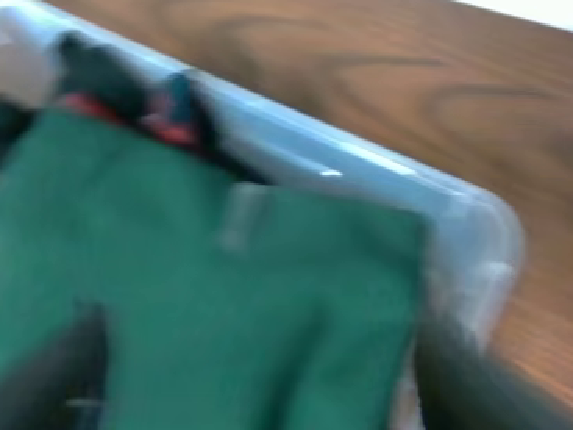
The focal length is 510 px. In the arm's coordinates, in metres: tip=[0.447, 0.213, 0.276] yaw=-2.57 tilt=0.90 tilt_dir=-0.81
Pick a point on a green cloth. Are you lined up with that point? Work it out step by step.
Green cloth: at (259, 318)
Spot straight below the gripper: (339, 383)
Error right in the picture ≈ -0.035 m
Error up in the picture ≈ 0.029 m
Picture right, in the arm's axes = (cos(yaw), sin(yaw)) = (cos(-2.57), sin(-2.57)) = (-0.841, -0.541)
Picture up, in the arm's axes = (-sin(yaw), cos(yaw)) = (0.541, -0.841)
Move = error right × picture right + error up × picture up = -0.035 × (-0.841, -0.541) + 0.029 × (0.541, -0.841) = (0.045, -0.005) m
Goal = tip + move = (0.447, 0.213) + (0.045, -0.005) = (0.492, 0.208) m
Length of the move = √(0.045² + (-0.005)²) = 0.045 m
Lined up (within 0.02 m)? 0.045 ≥ 0.02, so no
